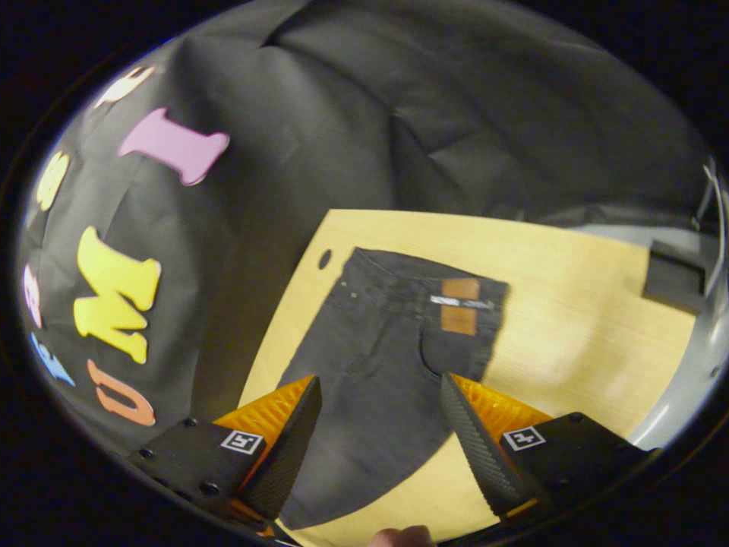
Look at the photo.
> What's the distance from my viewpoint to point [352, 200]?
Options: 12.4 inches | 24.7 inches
24.7 inches
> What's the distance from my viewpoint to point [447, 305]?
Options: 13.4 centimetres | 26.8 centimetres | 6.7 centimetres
26.8 centimetres
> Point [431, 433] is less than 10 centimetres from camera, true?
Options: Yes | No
No
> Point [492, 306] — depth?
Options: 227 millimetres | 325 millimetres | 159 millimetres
227 millimetres
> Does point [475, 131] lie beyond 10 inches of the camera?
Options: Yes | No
Yes
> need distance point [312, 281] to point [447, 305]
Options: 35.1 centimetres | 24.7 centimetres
35.1 centimetres
